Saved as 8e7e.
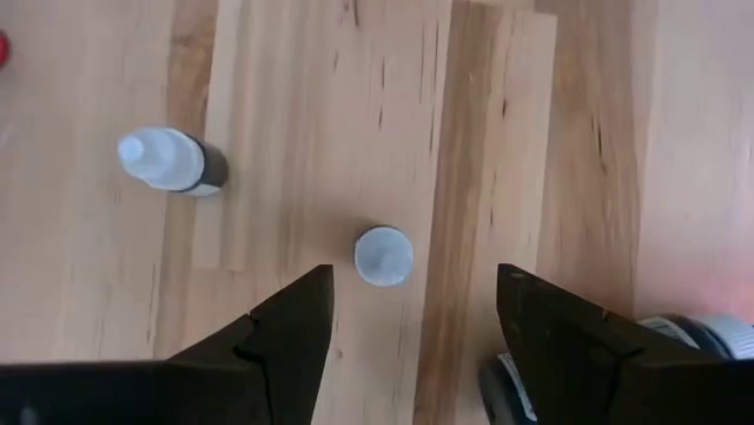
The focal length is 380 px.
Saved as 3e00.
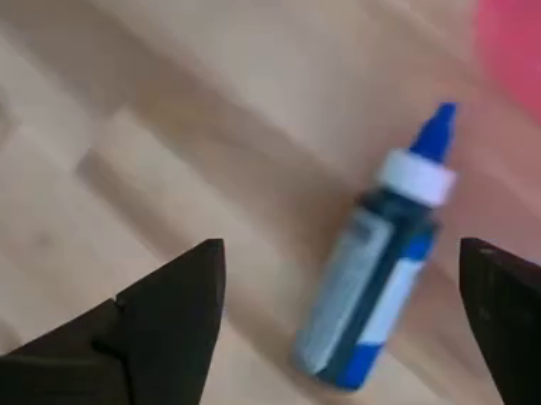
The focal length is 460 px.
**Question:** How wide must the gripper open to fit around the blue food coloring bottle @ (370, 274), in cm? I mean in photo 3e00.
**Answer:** The blue food coloring bottle @ (370, 274): about 3.4 centimetres.

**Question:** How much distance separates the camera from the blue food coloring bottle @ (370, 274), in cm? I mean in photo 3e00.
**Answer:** Somewhere near 17.5 centimetres.

